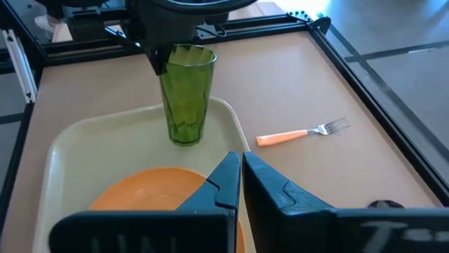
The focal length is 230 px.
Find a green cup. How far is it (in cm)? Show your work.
Location: (186, 80)
Opposite edges: (161, 90), (208, 99)
Apparent span = sqrt((208 - 161)**2 + (99 - 90)**2) = 48 px
True span ~ 7.6 cm
Depth = focal length * true span / apparent span = 230 * 7.6 / 48 = 36.4 cm
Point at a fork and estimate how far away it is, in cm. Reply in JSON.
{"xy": [325, 129], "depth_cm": 50.4}
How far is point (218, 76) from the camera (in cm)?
60.1
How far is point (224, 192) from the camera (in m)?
0.067
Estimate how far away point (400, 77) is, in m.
2.144
